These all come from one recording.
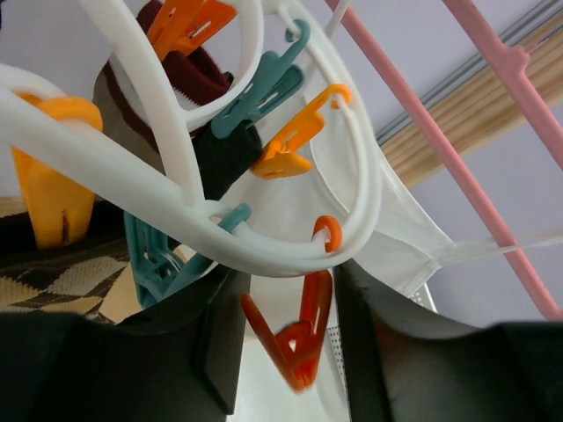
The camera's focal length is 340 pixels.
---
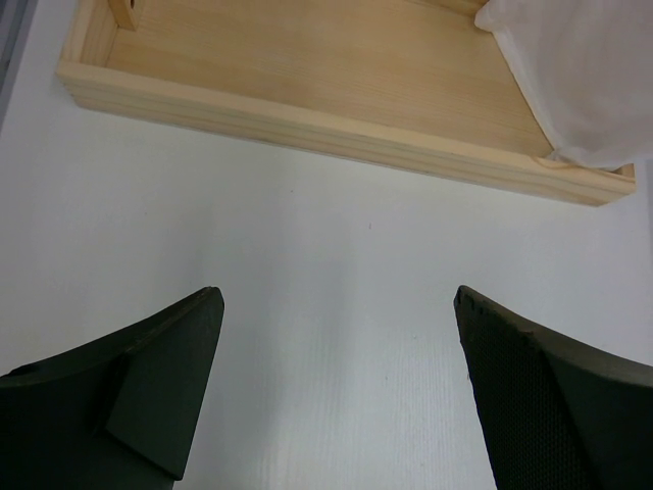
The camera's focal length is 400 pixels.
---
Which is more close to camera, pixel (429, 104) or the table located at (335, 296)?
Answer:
the table located at (335, 296)
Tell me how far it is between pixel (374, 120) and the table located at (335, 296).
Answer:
19.4 cm
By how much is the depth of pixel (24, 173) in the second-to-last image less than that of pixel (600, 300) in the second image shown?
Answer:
34.9 cm
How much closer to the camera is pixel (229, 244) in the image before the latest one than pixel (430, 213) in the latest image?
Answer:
31.8 cm
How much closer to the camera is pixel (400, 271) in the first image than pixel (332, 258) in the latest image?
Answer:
9.2 cm
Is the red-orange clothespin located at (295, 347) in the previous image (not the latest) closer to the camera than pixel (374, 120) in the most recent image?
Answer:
yes
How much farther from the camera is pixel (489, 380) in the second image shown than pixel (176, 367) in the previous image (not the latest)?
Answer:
5.3 cm
